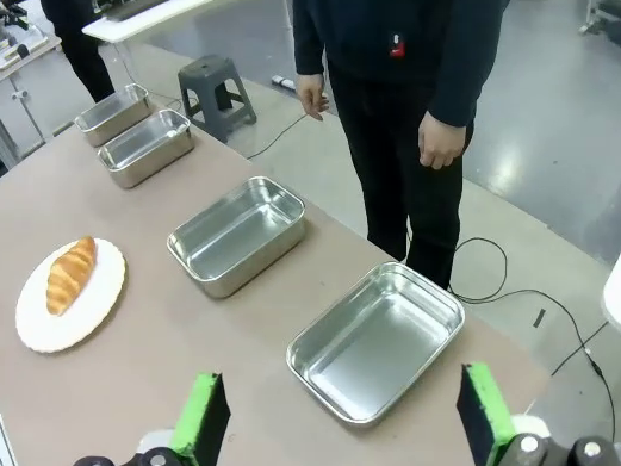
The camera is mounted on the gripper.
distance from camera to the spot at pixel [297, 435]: 437 millimetres
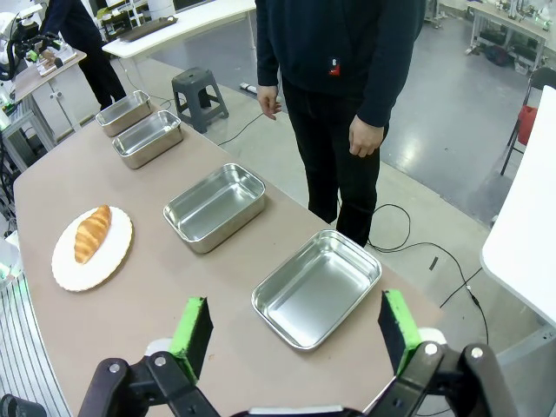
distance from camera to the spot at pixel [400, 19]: 528 millimetres
